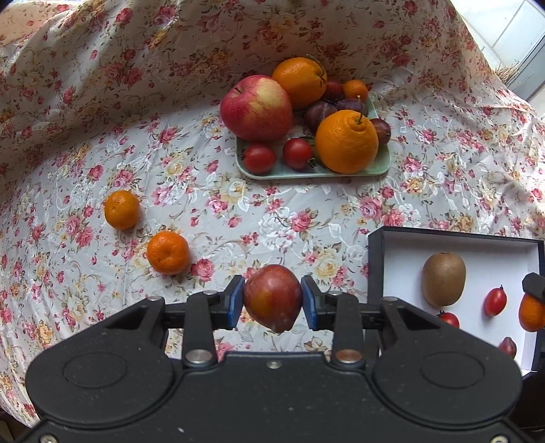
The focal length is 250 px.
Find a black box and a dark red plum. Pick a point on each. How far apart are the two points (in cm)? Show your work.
Black box: at (374, 259), depth: about 23.5 cm
Dark red plum: at (272, 296), depth: about 12.3 cm
Offset in the image plane: about 9.9 cm
Depth offset = 23.5 - 12.3 = 11.2 cm
Straight-line distance = sqrt(offset in the image plane^2 + depth offset^2) = sqrt(9.9^2 + 11.2^2) = 14.9 cm
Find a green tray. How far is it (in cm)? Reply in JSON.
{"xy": [313, 172], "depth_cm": 28.4}
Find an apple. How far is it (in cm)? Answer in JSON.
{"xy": [257, 108], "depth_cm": 22.7}
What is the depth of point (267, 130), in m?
0.245
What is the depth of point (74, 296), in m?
0.228
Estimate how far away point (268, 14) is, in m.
0.218
